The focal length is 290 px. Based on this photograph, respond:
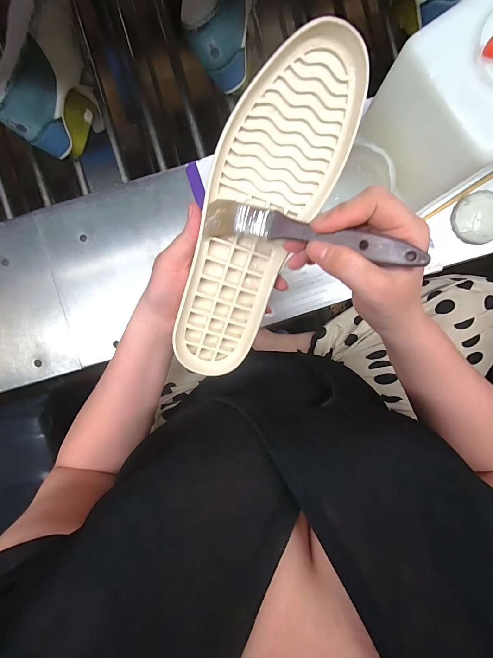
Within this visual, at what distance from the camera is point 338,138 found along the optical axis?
0.842 ft

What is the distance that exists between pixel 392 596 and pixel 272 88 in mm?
345

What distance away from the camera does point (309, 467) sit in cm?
19.2

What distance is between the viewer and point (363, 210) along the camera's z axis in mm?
200

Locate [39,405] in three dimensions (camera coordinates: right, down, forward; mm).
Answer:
(-439, 162, 624)

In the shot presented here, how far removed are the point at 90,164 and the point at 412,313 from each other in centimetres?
62.1

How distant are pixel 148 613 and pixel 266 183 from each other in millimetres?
300

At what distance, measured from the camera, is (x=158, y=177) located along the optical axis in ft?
1.376

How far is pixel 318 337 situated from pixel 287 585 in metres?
0.424

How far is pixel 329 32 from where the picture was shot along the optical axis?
22.8 cm

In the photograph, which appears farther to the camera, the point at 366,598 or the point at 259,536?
the point at 259,536

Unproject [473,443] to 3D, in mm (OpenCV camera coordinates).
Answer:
(213, 108, 276)

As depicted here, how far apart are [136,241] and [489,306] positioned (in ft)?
1.793

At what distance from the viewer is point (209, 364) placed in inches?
12.33

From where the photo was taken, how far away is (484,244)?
40.9 cm

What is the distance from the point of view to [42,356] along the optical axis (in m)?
0.437

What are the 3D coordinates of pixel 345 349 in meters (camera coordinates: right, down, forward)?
(0.179, 0.036, 0.531)

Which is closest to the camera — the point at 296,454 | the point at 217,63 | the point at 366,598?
the point at 366,598

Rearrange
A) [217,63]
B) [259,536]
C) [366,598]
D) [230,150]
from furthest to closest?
[217,63] → [230,150] → [259,536] → [366,598]

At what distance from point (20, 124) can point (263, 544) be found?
0.525 meters

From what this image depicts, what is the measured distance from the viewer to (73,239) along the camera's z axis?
0.422 m

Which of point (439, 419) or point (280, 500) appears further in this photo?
point (439, 419)
